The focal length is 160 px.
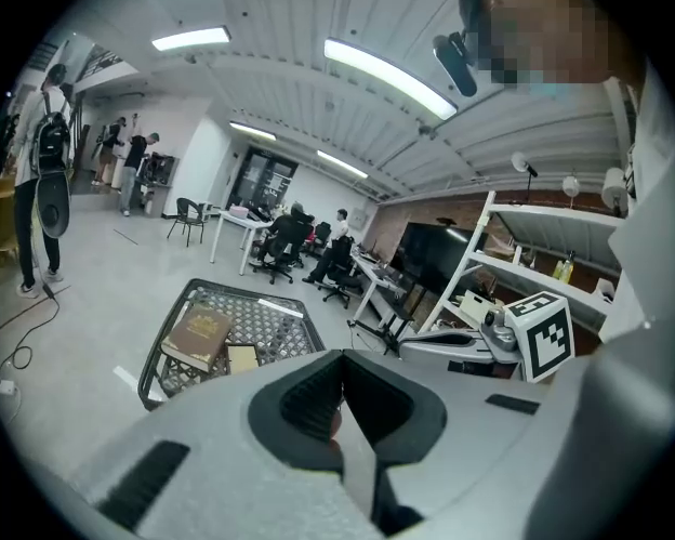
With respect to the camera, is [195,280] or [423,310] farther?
[423,310]

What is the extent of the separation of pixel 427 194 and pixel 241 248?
149.98 inches

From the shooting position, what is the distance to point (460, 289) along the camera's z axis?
117.5 centimetres

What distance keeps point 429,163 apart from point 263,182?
454.8 centimetres

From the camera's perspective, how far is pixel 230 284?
1847 mm

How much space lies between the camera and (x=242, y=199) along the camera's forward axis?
2179 mm

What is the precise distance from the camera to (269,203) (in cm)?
326.9

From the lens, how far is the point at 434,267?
62.93 inches

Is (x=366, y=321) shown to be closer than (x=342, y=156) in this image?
Yes

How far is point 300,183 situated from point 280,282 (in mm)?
3530

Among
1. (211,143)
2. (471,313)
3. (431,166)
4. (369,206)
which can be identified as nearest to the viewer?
(471,313)

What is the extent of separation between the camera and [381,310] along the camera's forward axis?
2943 millimetres

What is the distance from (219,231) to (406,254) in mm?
2587

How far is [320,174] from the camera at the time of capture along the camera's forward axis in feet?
15.04

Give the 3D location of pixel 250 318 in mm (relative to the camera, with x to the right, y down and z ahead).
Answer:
(-381, 213, 651)

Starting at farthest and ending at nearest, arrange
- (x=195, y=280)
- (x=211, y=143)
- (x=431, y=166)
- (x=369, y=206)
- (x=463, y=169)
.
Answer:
(x=369, y=206) → (x=211, y=143) → (x=431, y=166) → (x=463, y=169) → (x=195, y=280)

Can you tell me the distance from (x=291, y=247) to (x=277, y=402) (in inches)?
94.65

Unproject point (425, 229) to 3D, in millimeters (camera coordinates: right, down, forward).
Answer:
(1110, -506, 1878)

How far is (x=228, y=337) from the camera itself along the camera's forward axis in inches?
19.93

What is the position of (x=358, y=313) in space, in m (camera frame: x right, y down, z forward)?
(0.326, 0.672, 2.465)

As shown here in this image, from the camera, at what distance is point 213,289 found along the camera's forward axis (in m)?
0.68

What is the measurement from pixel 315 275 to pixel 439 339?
2.96 meters

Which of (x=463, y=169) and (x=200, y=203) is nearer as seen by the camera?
(x=463, y=169)
